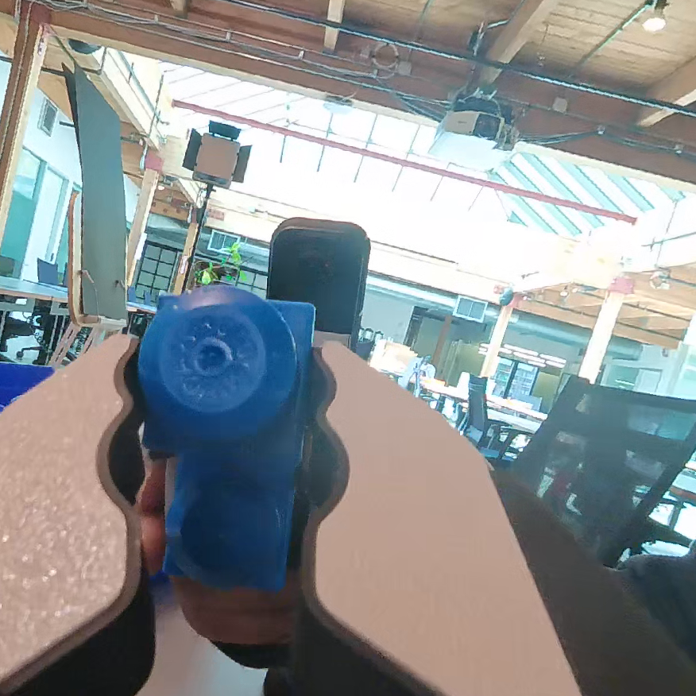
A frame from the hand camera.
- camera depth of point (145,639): 7 cm.
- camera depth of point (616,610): 8 cm.
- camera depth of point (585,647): 7 cm.
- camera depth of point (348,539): 8 cm.
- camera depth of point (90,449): 9 cm.
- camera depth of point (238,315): 11 cm.
